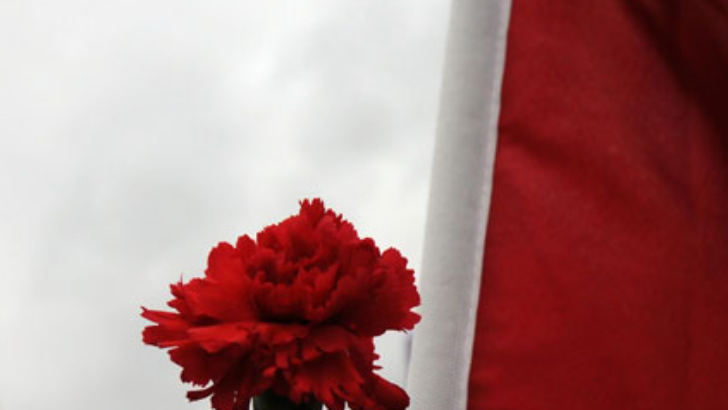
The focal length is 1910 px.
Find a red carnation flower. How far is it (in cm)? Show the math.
Position in the image: (291, 317)
Edge pixels: (143, 335), (415, 304)
Size in pixels = sqrt((415 - 143)^2 + (335 - 304)^2) = 274 px
Physical size ≈ 7.7 cm
Depth = focal length * physical size / size in pixels = 1910 * 7.7 / 274 = 53.7 cm
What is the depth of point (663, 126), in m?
0.651
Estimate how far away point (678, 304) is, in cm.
63.7
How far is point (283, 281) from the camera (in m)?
0.538
